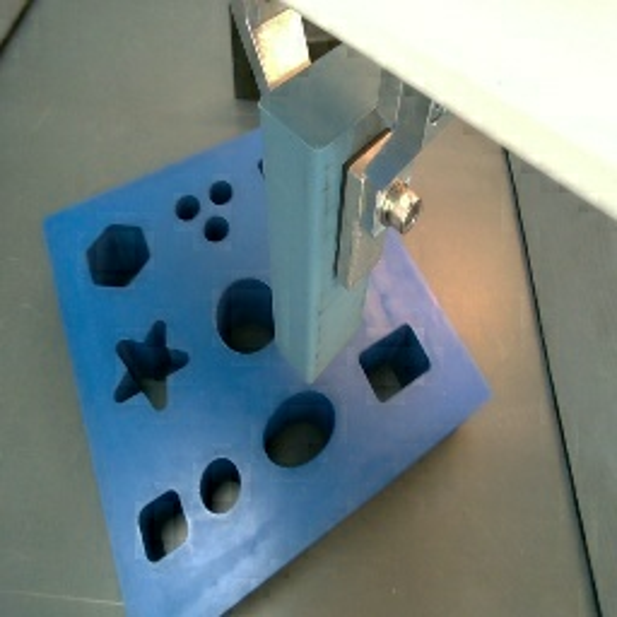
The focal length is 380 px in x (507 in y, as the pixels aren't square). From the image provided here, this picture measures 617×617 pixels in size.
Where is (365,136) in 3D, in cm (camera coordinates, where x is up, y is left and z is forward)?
(4.0, -2.0, 11.5)

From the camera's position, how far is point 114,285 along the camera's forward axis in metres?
0.295

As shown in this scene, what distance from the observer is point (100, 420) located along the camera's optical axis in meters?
0.217

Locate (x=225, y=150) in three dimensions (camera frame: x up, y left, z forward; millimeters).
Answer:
(97, 61, 305)

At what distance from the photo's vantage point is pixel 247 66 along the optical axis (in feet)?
1.243

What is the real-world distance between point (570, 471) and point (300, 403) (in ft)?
0.679

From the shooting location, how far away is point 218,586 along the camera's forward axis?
19.1 cm

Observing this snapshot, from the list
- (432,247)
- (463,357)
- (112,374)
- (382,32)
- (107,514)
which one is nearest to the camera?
(382,32)

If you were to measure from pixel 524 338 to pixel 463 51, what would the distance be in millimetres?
304

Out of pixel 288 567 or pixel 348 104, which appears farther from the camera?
pixel 288 567

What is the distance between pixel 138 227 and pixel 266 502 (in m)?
0.170

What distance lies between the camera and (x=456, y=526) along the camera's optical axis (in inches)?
10.15

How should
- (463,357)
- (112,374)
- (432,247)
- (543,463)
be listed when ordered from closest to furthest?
(112,374)
(463,357)
(543,463)
(432,247)

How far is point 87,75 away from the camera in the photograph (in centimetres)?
39.9

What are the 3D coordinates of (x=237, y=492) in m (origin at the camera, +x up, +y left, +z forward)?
(-0.089, 0.042, 0.246)

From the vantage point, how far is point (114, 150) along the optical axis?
363 millimetres

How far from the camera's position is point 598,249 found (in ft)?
1.016

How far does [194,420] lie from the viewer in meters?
0.221

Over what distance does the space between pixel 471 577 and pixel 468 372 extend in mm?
102

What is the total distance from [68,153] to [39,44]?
0.137m

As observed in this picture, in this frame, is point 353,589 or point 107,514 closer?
point 107,514

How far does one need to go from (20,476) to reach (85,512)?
4.9 centimetres

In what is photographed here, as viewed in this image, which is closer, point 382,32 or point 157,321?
point 382,32
